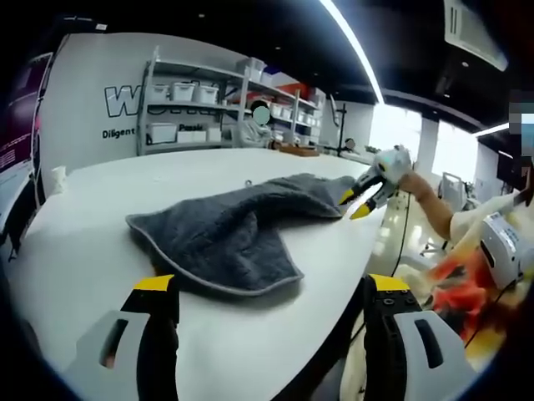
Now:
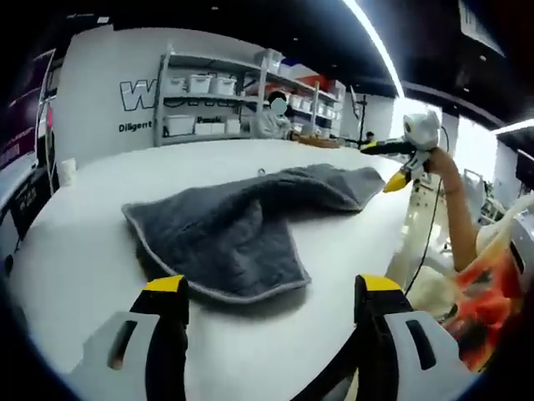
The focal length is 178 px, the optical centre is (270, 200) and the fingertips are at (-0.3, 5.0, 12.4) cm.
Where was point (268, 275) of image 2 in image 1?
[268, 273]
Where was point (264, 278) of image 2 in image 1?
[265, 276]
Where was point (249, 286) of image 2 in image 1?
[255, 282]
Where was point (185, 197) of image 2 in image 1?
[184, 208]
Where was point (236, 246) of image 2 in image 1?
[239, 250]
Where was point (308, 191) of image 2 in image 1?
[295, 203]
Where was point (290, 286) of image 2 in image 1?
[288, 280]
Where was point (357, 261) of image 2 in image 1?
[341, 260]
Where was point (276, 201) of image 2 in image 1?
[268, 212]
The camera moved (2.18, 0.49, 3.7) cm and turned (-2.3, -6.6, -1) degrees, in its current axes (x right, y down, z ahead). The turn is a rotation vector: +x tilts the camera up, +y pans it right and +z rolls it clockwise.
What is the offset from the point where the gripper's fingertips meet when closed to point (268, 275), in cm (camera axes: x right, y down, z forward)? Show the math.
Same point in image 1: (268, 273)
Lens distortion: small
With the camera's turn undone = (268, 273) rotated by (2.3, 6.6, 1) degrees = (287, 265)
Shift in x = 287 - 268 = 19 px
Pixels from centre = 287 - 270 = 17 px
Depth = (focal length * move right - pixels from centre * move ahead) / shift = (178 * 2.18 - 17 * 3.7) / 19 = (388.04 - 62.9) / 19 = 325.14 / 19 = 17.1 cm
Right of the camera: about -0.1 cm
Down from the camera: about 7.7 cm
Offset = (right, down, depth) - fingertips = (-0.1, 7.7, 17.1) - (-0.3, 5.0, 12.4) = (0.2, 2.7, 4.7) cm
If I closed now, would that point be between the fingertips? no
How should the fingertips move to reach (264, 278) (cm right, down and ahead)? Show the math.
Same point in image 1: (265, 276)
Lens distortion: small
With the camera's turn undone = (265, 276) rotated by (2.3, 6.6, 1) degrees = (284, 268)
Shift in x = 284 - 264 = 20 px
Pixels from centre = 284 - 270 = 14 px
Depth = (focal length * move right - pixels from centre * move ahead) / shift = (178 * 2.18 - 14 * 3.7) / 20 = (388.04 - 51.8) / 20 = 336.24 / 20 = 16.8 cm
Right of the camera: about -0.6 cm
Down from the camera: about 7.9 cm
Offset = (right, down, depth) - fingertips = (-0.6, 7.9, 16.8) - (-0.3, 5.0, 12.4) = (-0.3, 2.9, 4.4) cm
If I closed now, would that point be between the fingertips? no
